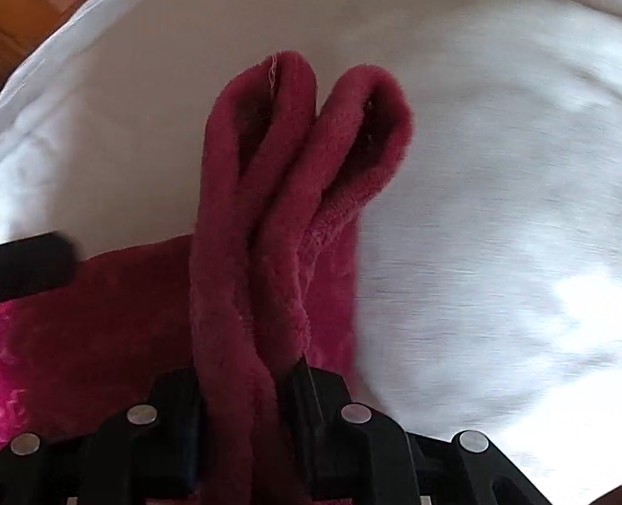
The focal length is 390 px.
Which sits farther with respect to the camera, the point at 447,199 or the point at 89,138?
the point at 89,138

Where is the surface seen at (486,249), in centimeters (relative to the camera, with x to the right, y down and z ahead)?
(11.4, -0.1, 23.1)

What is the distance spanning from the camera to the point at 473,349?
218 mm

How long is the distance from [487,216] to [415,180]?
57 mm

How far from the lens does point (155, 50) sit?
469 mm

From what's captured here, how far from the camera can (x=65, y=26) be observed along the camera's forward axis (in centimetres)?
118.0

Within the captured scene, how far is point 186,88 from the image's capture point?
414 mm

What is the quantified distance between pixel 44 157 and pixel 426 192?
0.580 meters

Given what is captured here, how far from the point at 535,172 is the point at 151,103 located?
16.93 inches

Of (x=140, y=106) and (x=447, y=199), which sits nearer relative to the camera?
(x=447, y=199)

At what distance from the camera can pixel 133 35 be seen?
51.2 cm

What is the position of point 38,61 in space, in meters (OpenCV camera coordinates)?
(-1.075, -0.795, 1.141)

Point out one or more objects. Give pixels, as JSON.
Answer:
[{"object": "pants", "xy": [249, 243]}, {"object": "bed", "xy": [531, 147]}]

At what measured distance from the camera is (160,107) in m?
0.422

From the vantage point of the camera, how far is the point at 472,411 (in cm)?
21.1

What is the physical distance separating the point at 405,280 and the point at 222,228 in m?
0.151

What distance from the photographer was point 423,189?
25.6 centimetres

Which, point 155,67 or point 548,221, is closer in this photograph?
point 548,221
